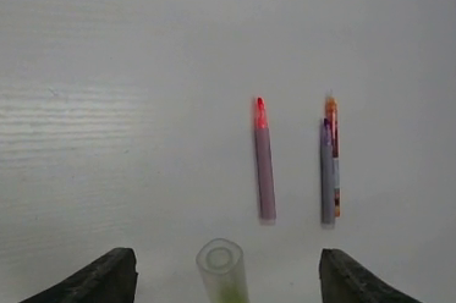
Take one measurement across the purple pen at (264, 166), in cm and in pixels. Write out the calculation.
True size ≈ 10.4 cm
Edges: (259, 97), (268, 222)
Size in the image = √((268 - 259)² + (222 - 97)²) = 125 px
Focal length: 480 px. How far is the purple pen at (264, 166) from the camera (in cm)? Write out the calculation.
Distance from the camera = focal length · true size / size in the image = 480 · 10.4 / 125 = 39.9 cm
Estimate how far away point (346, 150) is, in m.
0.484
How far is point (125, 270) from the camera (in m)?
0.139
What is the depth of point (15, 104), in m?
0.261
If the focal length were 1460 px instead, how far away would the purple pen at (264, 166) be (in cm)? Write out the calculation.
Distance from the camera = focal length · true size / size in the image = 1460 · 10.4 / 125 = 121.5 cm
